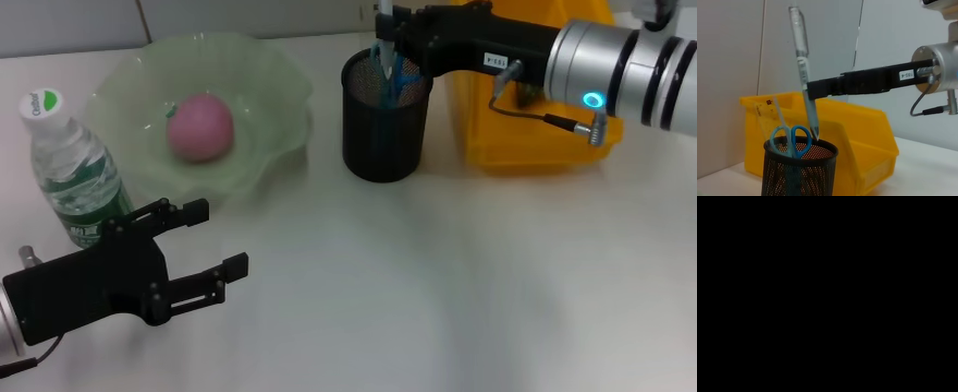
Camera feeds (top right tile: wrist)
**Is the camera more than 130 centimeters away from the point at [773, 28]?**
no

